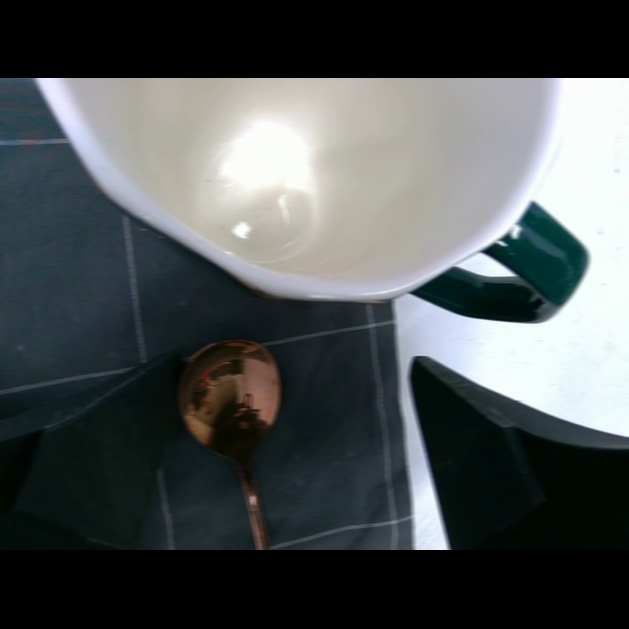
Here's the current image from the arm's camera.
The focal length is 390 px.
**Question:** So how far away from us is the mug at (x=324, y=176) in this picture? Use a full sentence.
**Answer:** The camera depth at the mug at (x=324, y=176) is 0.157m.

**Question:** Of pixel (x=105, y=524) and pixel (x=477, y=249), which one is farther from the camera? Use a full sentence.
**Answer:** Of the pair pixel (x=477, y=249) and pixel (x=105, y=524), the one farther out is pixel (x=105, y=524).

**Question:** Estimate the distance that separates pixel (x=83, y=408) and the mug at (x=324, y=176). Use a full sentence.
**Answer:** The distance separating pixel (x=83, y=408) and the mug at (x=324, y=176) is roughly 0.120m.

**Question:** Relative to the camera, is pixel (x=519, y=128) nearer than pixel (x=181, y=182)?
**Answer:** yes

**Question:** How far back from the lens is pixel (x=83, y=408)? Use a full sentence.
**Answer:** The camera depth at pixel (x=83, y=408) is 0.090m.

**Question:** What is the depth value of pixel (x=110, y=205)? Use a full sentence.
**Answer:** Pixel (x=110, y=205) sits 0.144m from the camera.

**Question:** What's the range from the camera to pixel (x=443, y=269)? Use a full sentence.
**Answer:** The distance from the camera to pixel (x=443, y=269) is 0.061m.

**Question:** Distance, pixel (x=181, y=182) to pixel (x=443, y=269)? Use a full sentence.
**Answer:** The estimated distance from pixel (x=443, y=269) to pixel (x=181, y=182) is 0.118m.

